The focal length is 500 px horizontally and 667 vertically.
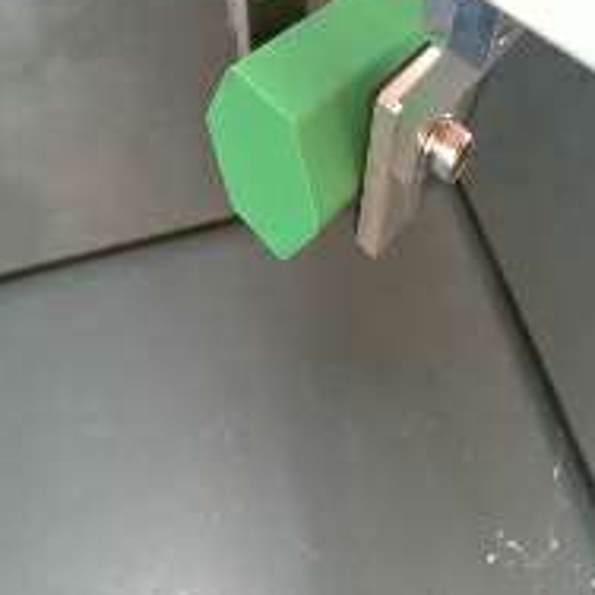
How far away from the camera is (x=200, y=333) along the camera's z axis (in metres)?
0.24

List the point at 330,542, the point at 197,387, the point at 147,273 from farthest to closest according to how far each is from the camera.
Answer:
the point at 147,273
the point at 197,387
the point at 330,542

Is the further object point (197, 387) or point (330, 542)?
point (197, 387)

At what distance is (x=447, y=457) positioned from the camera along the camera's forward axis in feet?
0.72

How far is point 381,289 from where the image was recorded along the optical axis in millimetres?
254

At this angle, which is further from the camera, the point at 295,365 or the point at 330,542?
the point at 295,365

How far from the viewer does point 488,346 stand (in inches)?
9.51

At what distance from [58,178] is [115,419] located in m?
0.09

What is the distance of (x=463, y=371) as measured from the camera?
23.6 centimetres

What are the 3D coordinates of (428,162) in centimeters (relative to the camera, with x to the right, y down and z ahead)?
(3.0, -2.3, 11.3)

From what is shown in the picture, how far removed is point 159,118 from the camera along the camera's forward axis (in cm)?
24.4

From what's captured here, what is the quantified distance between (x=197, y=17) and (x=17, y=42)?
8.5 centimetres

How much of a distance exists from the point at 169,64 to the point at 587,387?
8.70 inches

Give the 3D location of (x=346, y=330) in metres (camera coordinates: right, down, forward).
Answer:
(0.024, 0.012, 0.244)

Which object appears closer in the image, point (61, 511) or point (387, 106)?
point (387, 106)

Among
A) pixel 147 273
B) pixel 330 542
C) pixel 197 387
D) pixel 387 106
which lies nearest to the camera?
pixel 387 106

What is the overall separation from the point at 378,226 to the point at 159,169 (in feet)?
0.52

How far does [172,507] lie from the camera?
0.686 feet

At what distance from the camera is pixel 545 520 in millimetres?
209

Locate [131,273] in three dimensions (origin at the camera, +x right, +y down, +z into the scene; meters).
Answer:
(-0.086, -0.009, 0.256)

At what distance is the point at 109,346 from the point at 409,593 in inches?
6.17

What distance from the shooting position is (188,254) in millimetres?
261

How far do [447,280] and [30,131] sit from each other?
0.706 feet
